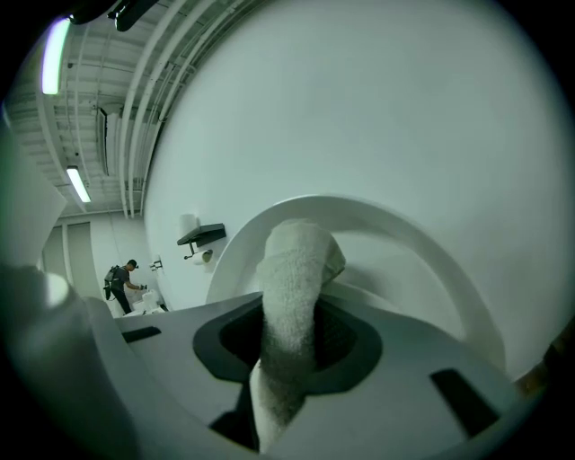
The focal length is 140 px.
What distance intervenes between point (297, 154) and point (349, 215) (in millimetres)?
232

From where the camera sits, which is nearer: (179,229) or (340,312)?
(340,312)

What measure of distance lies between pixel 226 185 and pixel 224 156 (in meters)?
0.110

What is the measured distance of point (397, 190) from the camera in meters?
0.191

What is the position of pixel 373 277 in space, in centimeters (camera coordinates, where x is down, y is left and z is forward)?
(4.6, -7.9, 10.8)

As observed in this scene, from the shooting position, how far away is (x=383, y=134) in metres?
0.188

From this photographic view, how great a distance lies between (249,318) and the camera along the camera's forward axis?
7.2 cm

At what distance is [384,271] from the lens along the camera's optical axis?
0.335 feet

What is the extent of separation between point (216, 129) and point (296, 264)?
62.5cm

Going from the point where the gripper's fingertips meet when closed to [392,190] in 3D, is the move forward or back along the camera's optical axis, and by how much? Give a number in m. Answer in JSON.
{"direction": "forward", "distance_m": 0.090}

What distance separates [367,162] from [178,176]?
0.974 meters

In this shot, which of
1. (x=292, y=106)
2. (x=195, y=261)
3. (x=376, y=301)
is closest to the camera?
(x=376, y=301)

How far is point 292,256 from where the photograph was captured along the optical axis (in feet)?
0.299

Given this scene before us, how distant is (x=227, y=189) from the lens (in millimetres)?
421

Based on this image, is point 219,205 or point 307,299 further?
point 219,205

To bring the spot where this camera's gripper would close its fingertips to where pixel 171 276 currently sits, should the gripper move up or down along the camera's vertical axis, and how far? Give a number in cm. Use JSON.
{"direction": "down", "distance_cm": 41.5}

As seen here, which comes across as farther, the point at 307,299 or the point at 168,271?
the point at 168,271

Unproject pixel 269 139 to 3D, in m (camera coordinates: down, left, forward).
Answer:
(-0.229, 0.045, 0.315)

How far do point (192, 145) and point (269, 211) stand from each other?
2.537ft

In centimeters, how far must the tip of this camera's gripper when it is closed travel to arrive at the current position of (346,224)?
8.4

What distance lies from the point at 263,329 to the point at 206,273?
63.1 centimetres

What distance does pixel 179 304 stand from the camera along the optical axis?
3.328 ft

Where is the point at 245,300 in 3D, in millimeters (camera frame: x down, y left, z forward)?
(51, 29, 85)

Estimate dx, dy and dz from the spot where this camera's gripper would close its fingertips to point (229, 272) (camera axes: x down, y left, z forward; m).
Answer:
(0.006, 0.068, 0.058)

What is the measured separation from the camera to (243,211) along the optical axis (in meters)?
0.389

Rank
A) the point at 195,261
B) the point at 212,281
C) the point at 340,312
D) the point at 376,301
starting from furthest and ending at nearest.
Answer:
the point at 195,261, the point at 212,281, the point at 376,301, the point at 340,312

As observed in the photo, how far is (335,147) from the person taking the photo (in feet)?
0.780
